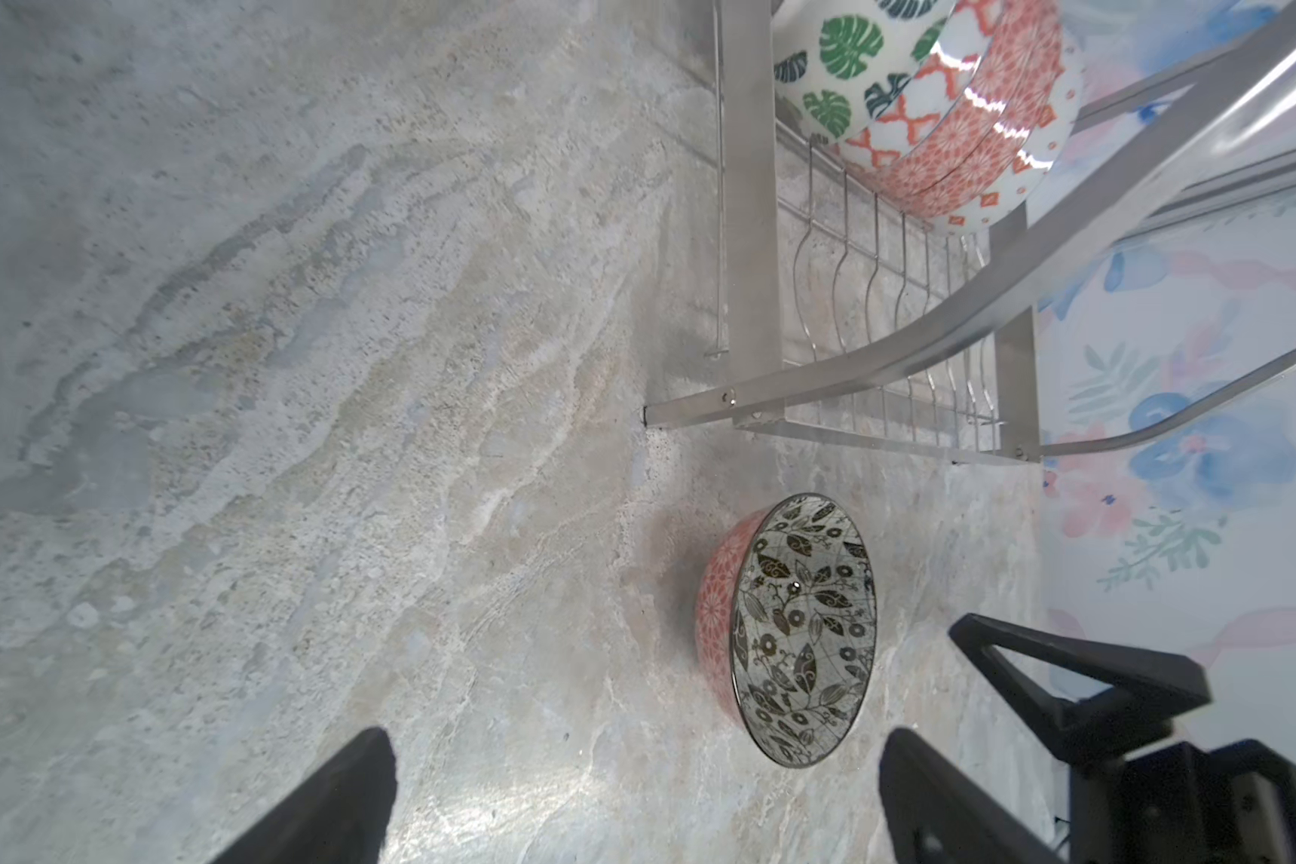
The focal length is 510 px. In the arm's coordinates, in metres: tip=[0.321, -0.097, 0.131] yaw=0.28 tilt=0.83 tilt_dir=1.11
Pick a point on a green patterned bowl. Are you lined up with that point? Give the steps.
Green patterned bowl: at (847, 45)
Spot straight below the gripper: (444, 637)
Gap right in the picture ≈ 0.134 m
Gap up in the picture ≈ 0.234 m
Picture right, in the arm's axes = (cos(yaw), sin(yaw)) = (cos(0.28), sin(0.28)) = (0.961, 0.276)
Picture up, in the arm's axes = (-sin(yaw), cos(yaw)) = (-0.276, 0.961)
Move = gap right · picture right + gap up · picture up = 0.134 · (0.961, 0.276) + 0.234 · (-0.276, 0.961) = (0.064, 0.262) m
Goal = tip + move = (0.321, -0.097) + (0.064, 0.262) = (0.385, 0.165) m
Length of the move = √(0.064² + 0.262²) = 0.270 m
Lined up (within 0.02 m)? 0.270 ≥ 0.02, so no
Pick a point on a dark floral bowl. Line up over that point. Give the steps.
Dark floral bowl: at (787, 589)
Spot straight below the gripper: (444, 637)
Gap right in the picture ≈ 0.193 m
Gap up in the picture ≈ 0.004 m
Picture right, in the arm's axes = (cos(yaw), sin(yaw)) = (cos(0.28), sin(0.28)) = (0.961, 0.276)
Picture up, in the arm's axes = (-sin(yaw), cos(yaw)) = (-0.276, 0.961)
Move = gap right · picture right + gap up · picture up = 0.193 · (0.961, 0.276) + 0.004 · (-0.276, 0.961) = (0.184, 0.057) m
Goal = tip + move = (0.321, -0.097) + (0.184, 0.057) = (0.505, -0.040) m
Length of the move = √(0.184² + 0.057²) = 0.193 m
Lined up to begin with (within 0.02 m)? 0.193 ≥ 0.02, so no
